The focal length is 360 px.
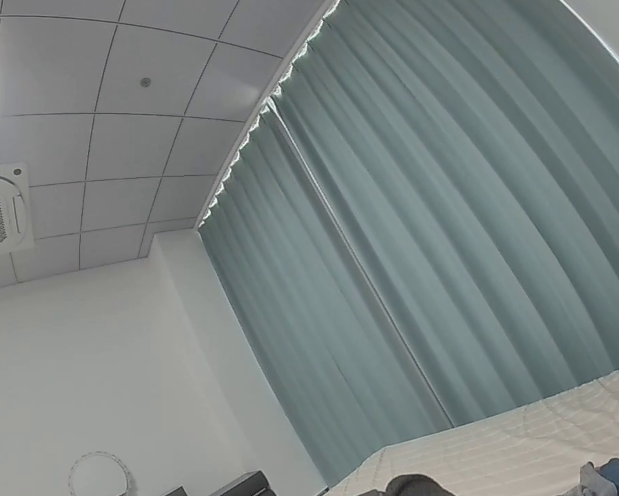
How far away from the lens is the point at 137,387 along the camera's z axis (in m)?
2.941

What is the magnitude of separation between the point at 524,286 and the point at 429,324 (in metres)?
0.599

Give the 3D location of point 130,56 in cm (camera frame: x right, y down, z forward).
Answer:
(-104.5, -110.6, 191.3)

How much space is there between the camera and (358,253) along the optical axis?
2230mm

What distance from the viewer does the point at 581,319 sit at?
1288mm

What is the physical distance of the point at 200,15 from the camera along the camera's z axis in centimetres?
190.3

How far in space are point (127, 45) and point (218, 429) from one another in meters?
3.016

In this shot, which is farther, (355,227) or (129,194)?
(129,194)

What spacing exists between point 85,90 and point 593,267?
2823 mm

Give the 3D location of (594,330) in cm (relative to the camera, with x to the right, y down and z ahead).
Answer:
(126.2, 33.0, 124.4)

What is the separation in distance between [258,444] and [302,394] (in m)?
0.606

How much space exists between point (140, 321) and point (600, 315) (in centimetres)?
360.7

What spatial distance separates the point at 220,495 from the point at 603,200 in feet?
10.523

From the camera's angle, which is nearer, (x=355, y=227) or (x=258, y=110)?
(x=355, y=227)

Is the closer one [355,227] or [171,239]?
[355,227]

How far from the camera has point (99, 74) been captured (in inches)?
75.00

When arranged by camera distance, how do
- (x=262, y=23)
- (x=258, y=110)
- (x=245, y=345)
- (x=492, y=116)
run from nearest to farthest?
(x=492, y=116), (x=262, y=23), (x=258, y=110), (x=245, y=345)

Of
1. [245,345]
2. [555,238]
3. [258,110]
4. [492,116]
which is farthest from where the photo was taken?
[245,345]

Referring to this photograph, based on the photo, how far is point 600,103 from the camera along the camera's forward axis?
3.838 ft

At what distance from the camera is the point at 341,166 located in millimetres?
2251

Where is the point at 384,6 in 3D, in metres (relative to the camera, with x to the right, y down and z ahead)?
(0.374, -1.420, 1.895)

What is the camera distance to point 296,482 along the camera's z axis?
107.92 inches

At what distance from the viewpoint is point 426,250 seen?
1.874 m
